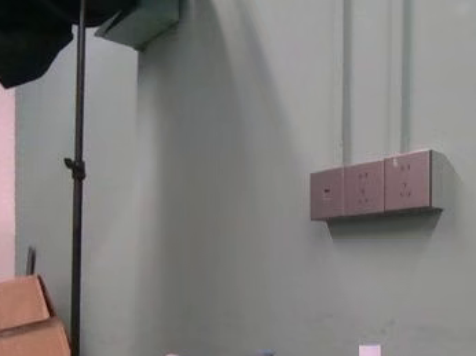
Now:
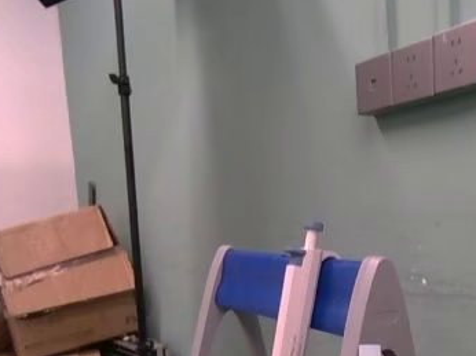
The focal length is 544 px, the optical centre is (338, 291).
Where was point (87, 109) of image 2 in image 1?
[35, 175]
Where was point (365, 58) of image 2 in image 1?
[319, 168]
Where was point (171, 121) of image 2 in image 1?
[122, 199]
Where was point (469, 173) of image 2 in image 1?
[414, 287]
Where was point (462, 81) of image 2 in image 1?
[411, 204]
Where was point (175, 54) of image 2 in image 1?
[132, 136]
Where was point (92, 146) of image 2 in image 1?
[37, 212]
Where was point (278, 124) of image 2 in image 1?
[231, 217]
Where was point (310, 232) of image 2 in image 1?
out of view
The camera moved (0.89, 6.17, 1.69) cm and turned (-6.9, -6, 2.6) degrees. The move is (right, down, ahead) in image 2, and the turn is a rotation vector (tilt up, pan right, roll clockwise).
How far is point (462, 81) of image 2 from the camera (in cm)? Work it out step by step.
Match in image 1: (411, 204)
Lens distortion: small
With the camera's turn undone = (411, 204) rotated by (6.9, 6, -2.6) degrees = (467, 128)
Parallax in y = 128 - 81 = 47 px
Pixels from centre = 128 - 291 = -163 px
Depth = (focal length · move down - pixels from centre · move ahead) / parallax = (544 · 6.17 - (-163) · 1.69) / 47 = (3356.48 - (-275.47)) / 47 = 3631.95 / 47 = 77.3 cm
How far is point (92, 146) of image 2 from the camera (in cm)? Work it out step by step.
Match in image 1: (37, 212)
Lens distortion: small
With the camera's turn undone = (37, 212) rotated by (6.9, 6, -2.6) degrees = (97, 162)
Parallax in y = 162 - 146 = 16 px
Pixels from centre = 162 - 291 = -129 px
Depth = (focal length · move down - pixels from centre · move ahead) / parallax = (544 · 6.17 - (-129) · 1.69) / 16 = (3356.48 - (-218.01)) / 16 = 3574.49 / 16 = 223.4 cm
